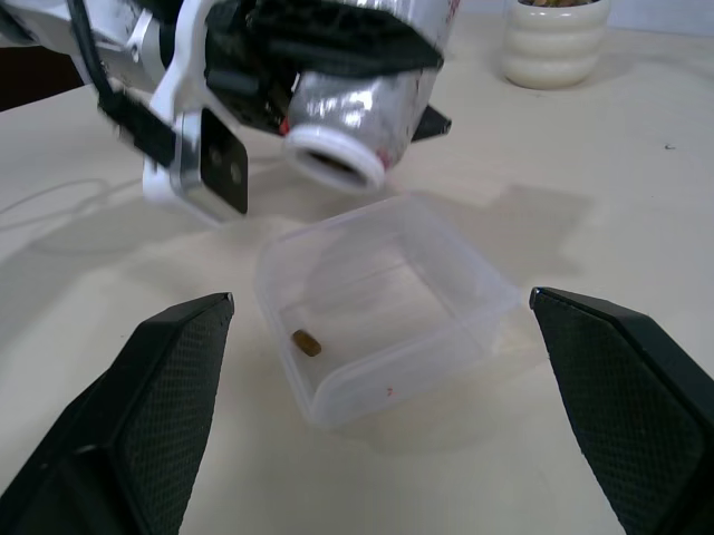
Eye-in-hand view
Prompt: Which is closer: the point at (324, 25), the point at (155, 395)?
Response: point at (155, 395)

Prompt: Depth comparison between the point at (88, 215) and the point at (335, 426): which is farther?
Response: point at (88, 215)

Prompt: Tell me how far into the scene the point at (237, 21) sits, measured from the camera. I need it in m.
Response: 0.157

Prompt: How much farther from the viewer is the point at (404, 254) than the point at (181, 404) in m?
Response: 0.214

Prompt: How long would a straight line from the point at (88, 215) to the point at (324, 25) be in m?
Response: 0.320

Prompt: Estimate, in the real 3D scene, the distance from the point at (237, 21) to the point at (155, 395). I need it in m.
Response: 0.142

